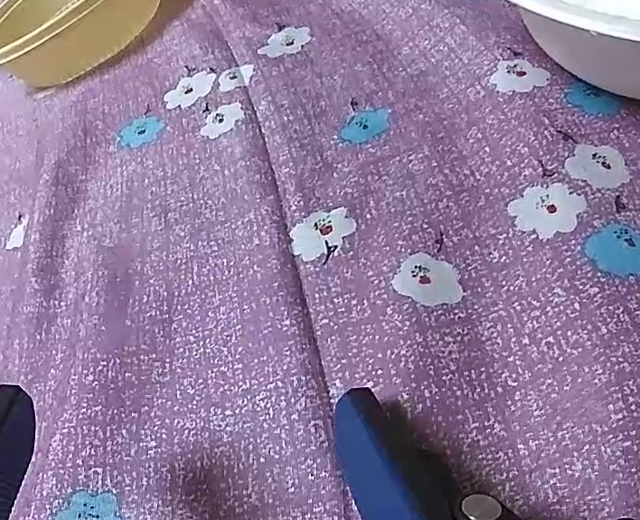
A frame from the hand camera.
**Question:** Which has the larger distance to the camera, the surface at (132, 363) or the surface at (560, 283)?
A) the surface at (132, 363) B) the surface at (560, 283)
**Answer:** A

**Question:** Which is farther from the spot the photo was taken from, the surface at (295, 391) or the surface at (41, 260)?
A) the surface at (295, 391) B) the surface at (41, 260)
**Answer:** B

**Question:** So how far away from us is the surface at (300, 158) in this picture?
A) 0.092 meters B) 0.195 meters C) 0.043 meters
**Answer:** B

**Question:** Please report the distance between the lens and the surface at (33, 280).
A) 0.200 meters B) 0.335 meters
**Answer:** A

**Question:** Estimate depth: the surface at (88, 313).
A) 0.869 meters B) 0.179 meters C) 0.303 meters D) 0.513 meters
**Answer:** B

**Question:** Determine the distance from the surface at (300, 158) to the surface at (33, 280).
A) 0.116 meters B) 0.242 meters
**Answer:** A

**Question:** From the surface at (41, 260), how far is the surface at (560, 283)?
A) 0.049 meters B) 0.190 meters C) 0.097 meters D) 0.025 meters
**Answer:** B

